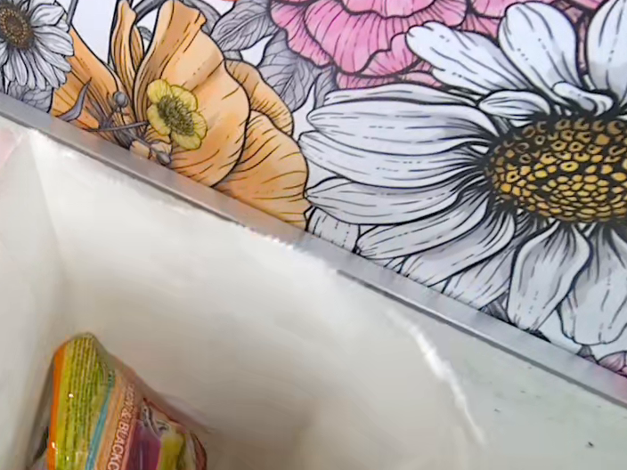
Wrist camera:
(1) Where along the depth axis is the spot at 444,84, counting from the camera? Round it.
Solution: 45 cm
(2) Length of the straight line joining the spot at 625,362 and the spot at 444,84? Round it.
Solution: 26 cm
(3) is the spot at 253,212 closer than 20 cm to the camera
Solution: no
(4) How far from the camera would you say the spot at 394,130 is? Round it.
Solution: 48 cm
